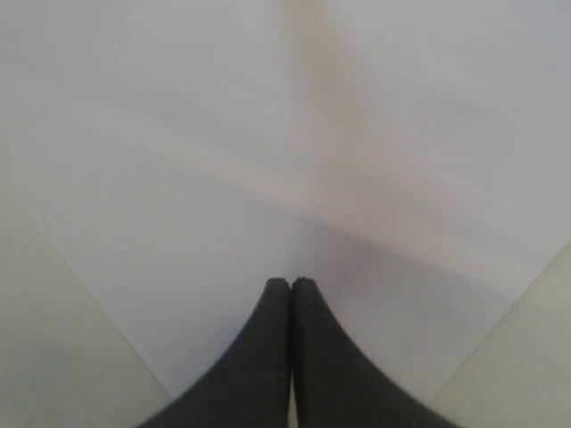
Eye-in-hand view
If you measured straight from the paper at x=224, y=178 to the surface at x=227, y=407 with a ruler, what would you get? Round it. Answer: My estimate is 3 inches.
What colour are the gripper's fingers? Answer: The gripper's fingers are black.
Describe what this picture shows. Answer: A blurry close-up shows dark gripper fingers at the bottom edge in front of a pale, flat sheet-like thing with faint streaks, on a greenish-grey surface.
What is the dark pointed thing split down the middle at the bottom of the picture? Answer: The gripper's fingers
